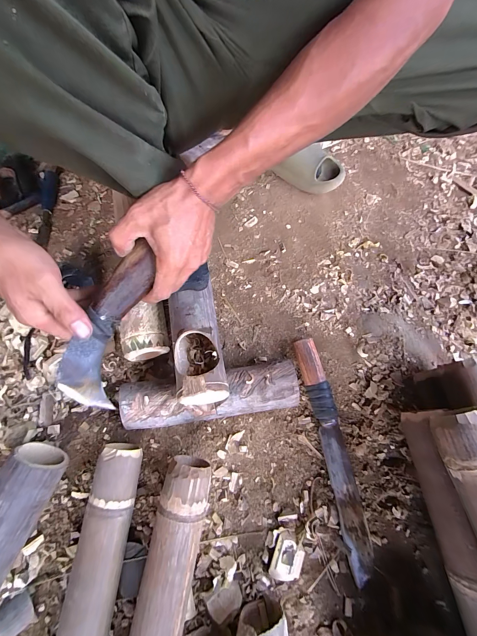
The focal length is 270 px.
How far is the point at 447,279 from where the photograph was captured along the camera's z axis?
51.3cm

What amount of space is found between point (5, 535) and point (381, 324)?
0.62 meters

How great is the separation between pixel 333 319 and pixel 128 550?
1.555ft

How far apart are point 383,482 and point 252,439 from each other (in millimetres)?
208

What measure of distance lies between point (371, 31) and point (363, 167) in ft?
1.53

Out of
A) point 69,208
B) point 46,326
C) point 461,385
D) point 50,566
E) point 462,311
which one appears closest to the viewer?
point 46,326

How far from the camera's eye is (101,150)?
0.20 m

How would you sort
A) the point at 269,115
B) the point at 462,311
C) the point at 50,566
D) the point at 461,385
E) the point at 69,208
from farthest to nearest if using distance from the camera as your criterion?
the point at 69,208
the point at 462,311
the point at 50,566
the point at 461,385
the point at 269,115

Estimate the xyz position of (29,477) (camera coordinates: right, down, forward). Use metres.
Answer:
(-0.270, 0.206, 0.351)

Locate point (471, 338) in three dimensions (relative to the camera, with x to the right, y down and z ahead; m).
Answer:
(0.406, 0.036, 0.473)

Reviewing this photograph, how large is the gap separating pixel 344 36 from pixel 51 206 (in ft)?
2.08

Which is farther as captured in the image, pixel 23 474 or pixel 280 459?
pixel 280 459

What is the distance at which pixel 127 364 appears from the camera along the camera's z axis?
0.49m

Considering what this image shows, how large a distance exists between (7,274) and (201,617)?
0.48 metres

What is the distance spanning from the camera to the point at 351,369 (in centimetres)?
46.7

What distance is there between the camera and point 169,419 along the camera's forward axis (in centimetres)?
41.2

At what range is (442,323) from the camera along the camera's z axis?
0.48 meters

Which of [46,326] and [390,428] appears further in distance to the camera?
[390,428]

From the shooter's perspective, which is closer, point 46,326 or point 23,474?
point 46,326

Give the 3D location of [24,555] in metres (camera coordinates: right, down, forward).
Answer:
(-0.307, 0.342, 0.391)

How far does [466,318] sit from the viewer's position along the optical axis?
19.01 inches

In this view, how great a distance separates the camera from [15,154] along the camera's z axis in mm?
640

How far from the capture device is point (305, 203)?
0.58 meters
